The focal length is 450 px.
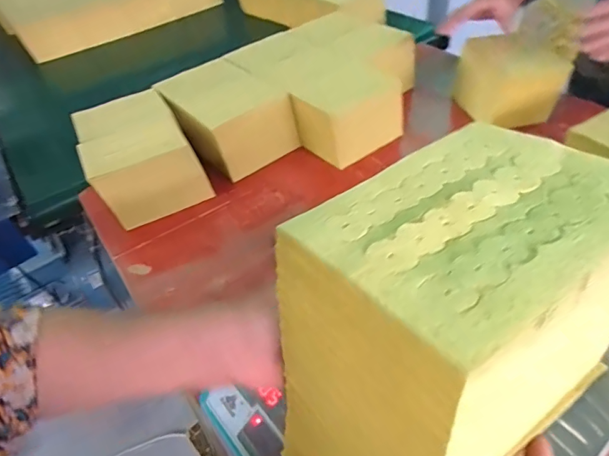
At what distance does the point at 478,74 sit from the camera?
92.1 centimetres

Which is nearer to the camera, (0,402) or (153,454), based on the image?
(0,402)

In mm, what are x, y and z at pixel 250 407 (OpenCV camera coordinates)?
(-54, 179, 454)

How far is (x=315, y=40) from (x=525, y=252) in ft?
3.012

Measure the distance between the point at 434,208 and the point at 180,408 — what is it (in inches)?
51.78

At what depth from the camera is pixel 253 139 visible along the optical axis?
2.659ft

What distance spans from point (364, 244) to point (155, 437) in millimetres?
1341

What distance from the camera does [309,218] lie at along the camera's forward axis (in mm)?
238

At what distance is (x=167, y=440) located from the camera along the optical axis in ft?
4.317

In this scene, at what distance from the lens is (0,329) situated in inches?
11.91

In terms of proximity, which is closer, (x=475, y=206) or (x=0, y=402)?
(x=475, y=206)

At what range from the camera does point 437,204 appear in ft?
0.765

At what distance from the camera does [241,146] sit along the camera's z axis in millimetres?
805

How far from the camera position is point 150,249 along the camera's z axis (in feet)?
2.306

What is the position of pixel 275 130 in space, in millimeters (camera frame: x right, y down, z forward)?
(-54, -179, 822)

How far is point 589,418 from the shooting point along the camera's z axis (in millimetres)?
377

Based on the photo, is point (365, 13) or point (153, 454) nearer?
point (365, 13)

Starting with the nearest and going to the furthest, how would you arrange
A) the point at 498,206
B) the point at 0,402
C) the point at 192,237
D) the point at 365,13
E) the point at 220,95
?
the point at 498,206, the point at 0,402, the point at 192,237, the point at 220,95, the point at 365,13

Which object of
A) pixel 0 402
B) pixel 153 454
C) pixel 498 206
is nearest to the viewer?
pixel 498 206

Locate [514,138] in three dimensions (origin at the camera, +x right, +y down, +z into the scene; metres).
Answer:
(0.125, -0.054, 0.274)

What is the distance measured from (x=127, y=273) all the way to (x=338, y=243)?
541mm

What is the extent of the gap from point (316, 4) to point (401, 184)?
1.265m

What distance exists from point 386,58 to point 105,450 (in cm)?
129.0
